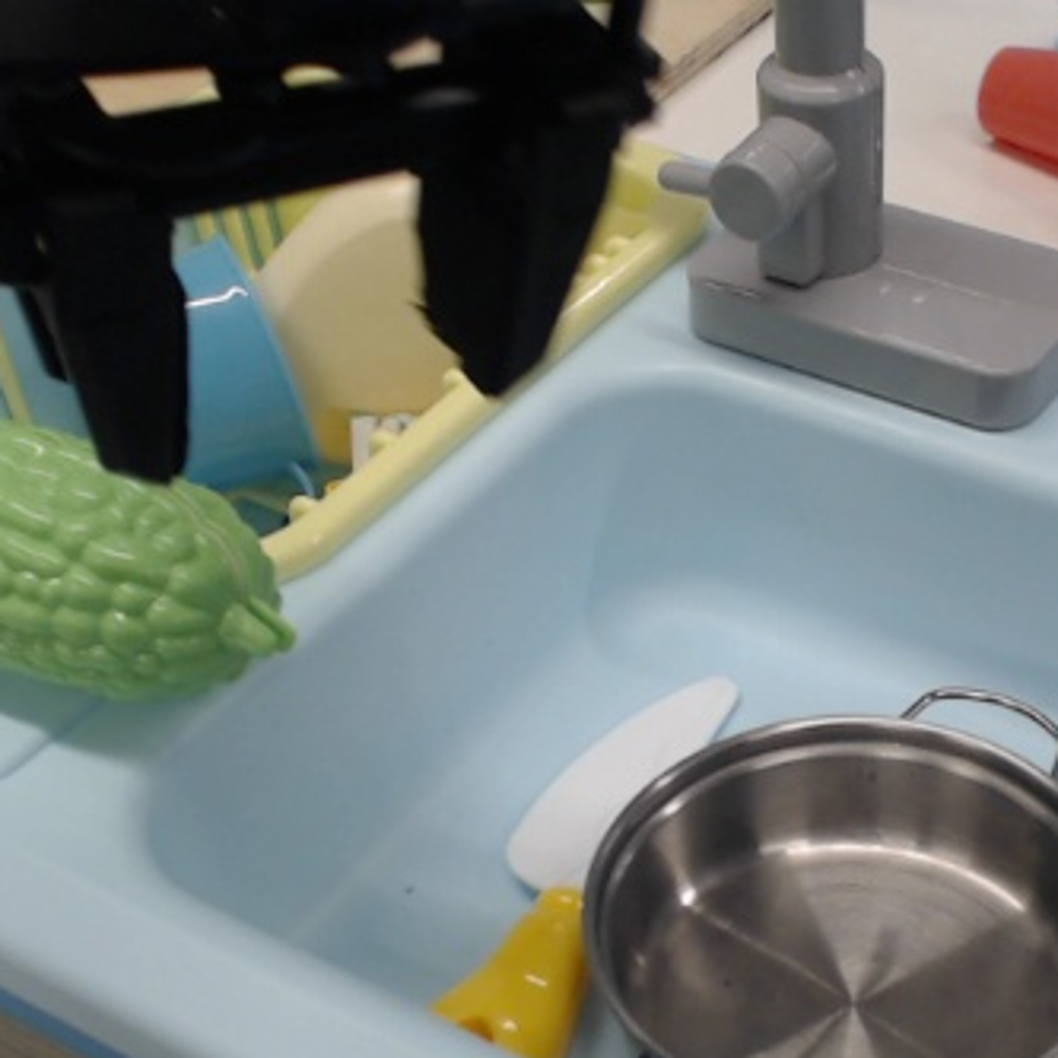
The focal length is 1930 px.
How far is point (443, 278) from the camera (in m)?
0.298
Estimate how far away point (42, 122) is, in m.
0.227
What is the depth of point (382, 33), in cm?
23.3
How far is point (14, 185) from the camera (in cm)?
23.0
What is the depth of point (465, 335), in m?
0.298
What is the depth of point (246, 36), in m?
0.226
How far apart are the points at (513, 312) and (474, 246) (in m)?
0.012
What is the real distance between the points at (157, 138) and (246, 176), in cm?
1.2
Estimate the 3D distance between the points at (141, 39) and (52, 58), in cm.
1.1
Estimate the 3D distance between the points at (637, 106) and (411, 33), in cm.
4.7
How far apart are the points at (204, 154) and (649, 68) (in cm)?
6.6
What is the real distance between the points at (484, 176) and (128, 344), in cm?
5.9
